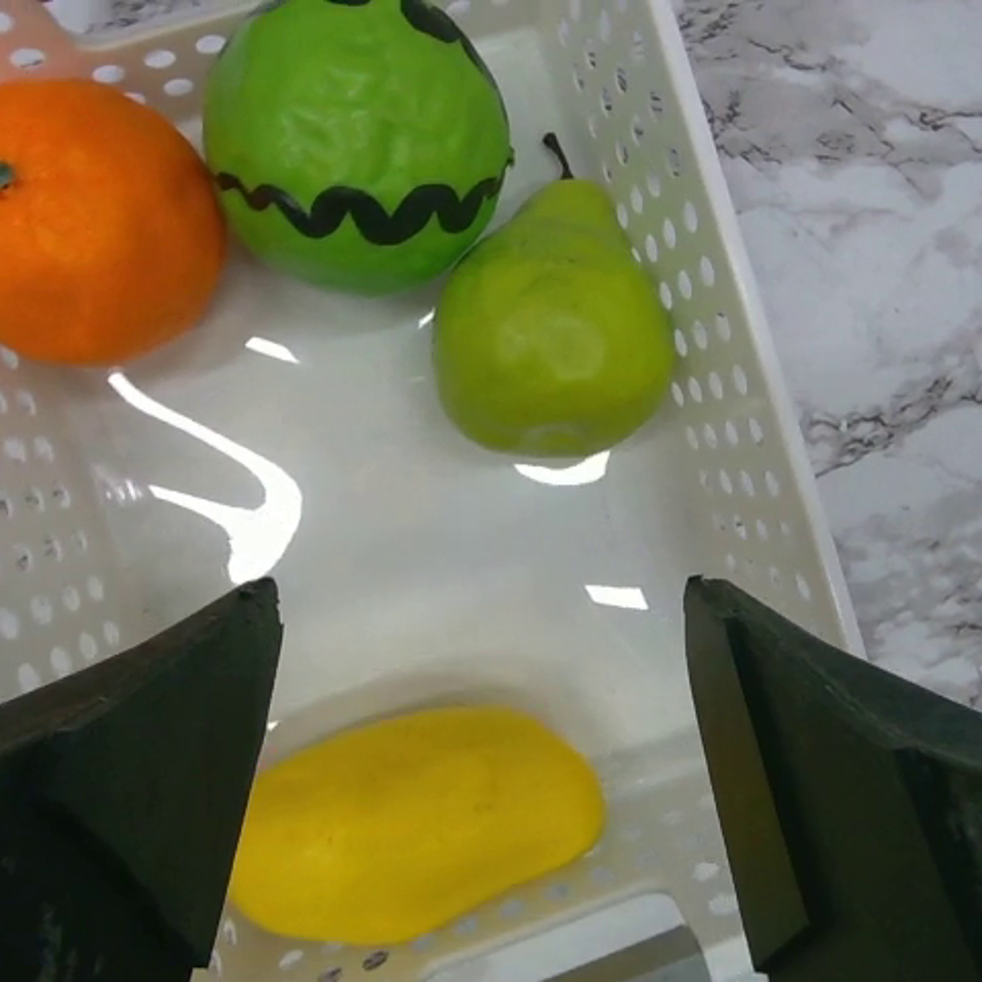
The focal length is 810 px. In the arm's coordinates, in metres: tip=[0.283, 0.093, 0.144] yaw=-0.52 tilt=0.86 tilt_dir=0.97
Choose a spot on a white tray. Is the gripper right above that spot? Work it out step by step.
White tray: pixel (86, 506)
Going straight down, the gripper lands at: (471, 548)
Error right in the picture ≈ -0.123 m
Error up in the picture ≈ 0.017 m
Picture right, in the arm's axes = (cos(yaw), sin(yaw)) = (cos(-0.52), sin(-0.52)) = (0.868, -0.497)
Picture up, in the arm's axes = (-sin(yaw), cos(yaw)) = (0.497, 0.868)
Move = error right × picture right + error up × picture up = -0.123 × (0.868, -0.497) + 0.017 × (0.497, 0.868) = (-0.098, 0.076) m
New position = tip + move = (0.283, 0.093) + (-0.098, 0.076) = (0.185, 0.169) m
Length of the move = √((-0.098)² + 0.076²) = 0.124 m
Lined up (within 0.02 m)? 0.124 ≥ 0.02, so no
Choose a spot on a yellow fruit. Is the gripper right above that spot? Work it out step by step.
Yellow fruit: pixel (399, 823)
Going straight down, the gripper lands at: (471, 548)
Error right in the picture ≈ -0.023 m
Error up in the picture ≈ -0.074 m
Picture right, in the arm's axes = (cos(yaw), sin(yaw)) = (cos(-0.52), sin(-0.52)) = (0.868, -0.497)
Picture up, in the arm's axes = (-sin(yaw), cos(yaw)) = (0.497, 0.868)
Move = error right × picture right + error up × picture up = -0.023 × (0.868, -0.497) + (-0.074) × (0.497, 0.868) = (-0.057, -0.053) m
New position = tip + move = (0.283, 0.093) + (-0.057, -0.053) = (0.226, 0.040) m
Length of the move = √((-0.057)² + (-0.053)²) = 0.078 m
Lined up (within 0.02 m)? 0.078 ≥ 0.02, so no
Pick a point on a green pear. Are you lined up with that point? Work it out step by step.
Green pear: pixel (555, 356)
Going straight down, the gripper lands at: (471, 548)
Error right in the picture ≈ 0.021 m
Error up in the picture ≈ 0.054 m
Picture right, in the arm's axes = (cos(yaw), sin(yaw)) = (cos(-0.52), sin(-0.52)) = (0.868, -0.497)
Picture up, in the arm's axes = (-sin(yaw), cos(yaw)) = (0.497, 0.868)
Move = error right × picture right + error up × picture up = 0.021 × (0.868, -0.497) + 0.054 × (0.497, 0.868) = (0.045, 0.036) m
New position = tip + move = (0.283, 0.093) + (0.045, 0.036) = (0.328, 0.129) m
Length of the move = √(0.045² + 0.036²) = 0.058 m
Lined up (within 0.02 m)? 0.058 ≥ 0.02, so no
